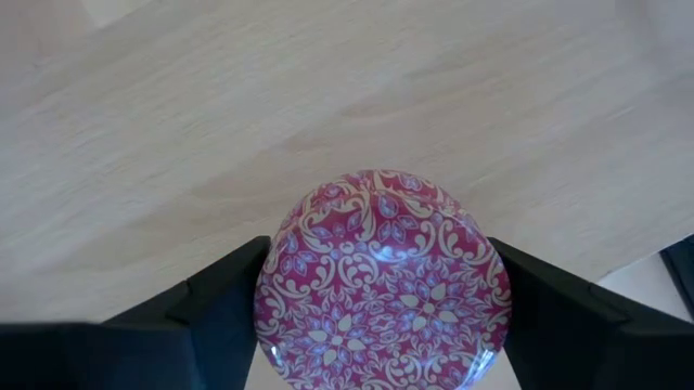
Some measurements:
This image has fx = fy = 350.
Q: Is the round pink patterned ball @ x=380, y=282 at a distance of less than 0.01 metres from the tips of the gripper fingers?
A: No.
